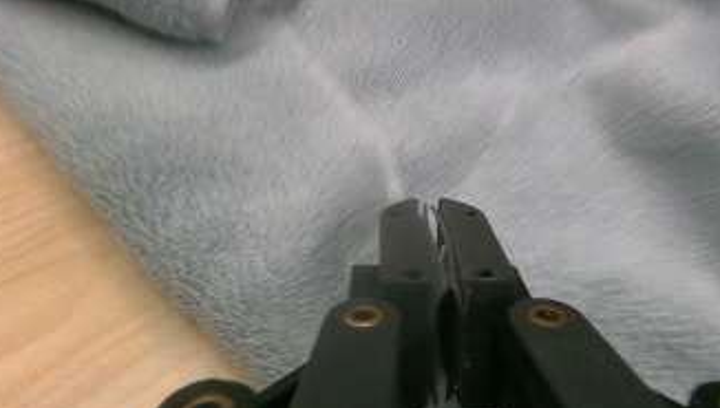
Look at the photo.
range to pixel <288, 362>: 0.09 m.
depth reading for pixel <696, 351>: 0.10 m.
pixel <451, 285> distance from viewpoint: 0.08 m.
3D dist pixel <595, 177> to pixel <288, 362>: 0.12 m.
